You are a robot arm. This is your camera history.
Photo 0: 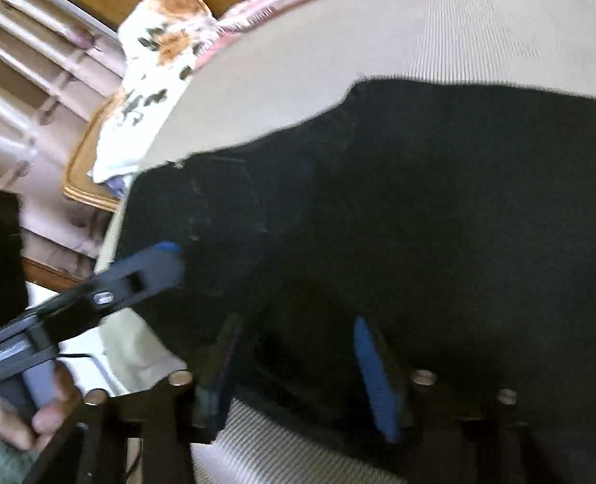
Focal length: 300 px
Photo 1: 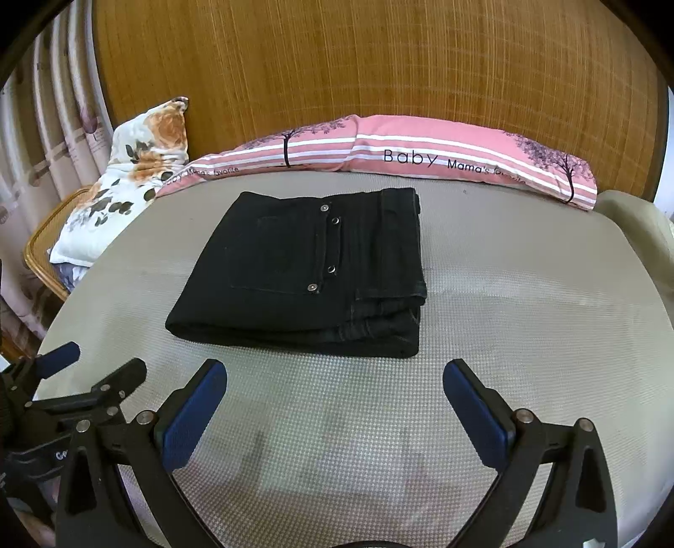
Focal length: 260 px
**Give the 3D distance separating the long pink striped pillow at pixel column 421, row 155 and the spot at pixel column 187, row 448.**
The straight-line distance between the long pink striped pillow at pixel column 421, row 155 and the spot at pixel column 187, row 448 is 47.6 cm.

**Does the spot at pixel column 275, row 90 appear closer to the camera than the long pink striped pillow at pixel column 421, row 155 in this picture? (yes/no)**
no

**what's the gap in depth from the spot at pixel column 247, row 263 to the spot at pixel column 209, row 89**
From the viewpoint, the spot at pixel column 209, row 89 is farther than the spot at pixel column 247, row 263 by approximately 24.4 cm.

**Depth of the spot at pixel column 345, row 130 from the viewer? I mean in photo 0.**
Relative to the camera, the spot at pixel column 345, row 130 sits at a depth of 18.8 cm.

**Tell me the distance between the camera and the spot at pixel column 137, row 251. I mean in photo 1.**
The spot at pixel column 137, row 251 is at a depth of 39.0 cm.

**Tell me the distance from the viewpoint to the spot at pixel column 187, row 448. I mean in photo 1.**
The distance from the camera to the spot at pixel column 187, row 448 is 6.7 cm.

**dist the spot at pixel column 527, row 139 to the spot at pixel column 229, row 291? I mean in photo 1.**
The vector from the spot at pixel column 527, row 139 to the spot at pixel column 229, row 291 has a length of 61.0 cm.

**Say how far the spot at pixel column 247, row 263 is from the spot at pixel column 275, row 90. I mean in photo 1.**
The spot at pixel column 247, row 263 and the spot at pixel column 275, row 90 are 53.7 cm apart.

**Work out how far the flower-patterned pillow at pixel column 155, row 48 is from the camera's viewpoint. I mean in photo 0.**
Along the camera's viewing axis, the flower-patterned pillow at pixel column 155, row 48 is 66.4 cm out.

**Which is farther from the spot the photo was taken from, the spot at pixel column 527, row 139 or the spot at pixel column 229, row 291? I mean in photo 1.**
Measured from the camera, the farther of the spot at pixel column 527, row 139 and the spot at pixel column 229, row 291 is the spot at pixel column 527, row 139.

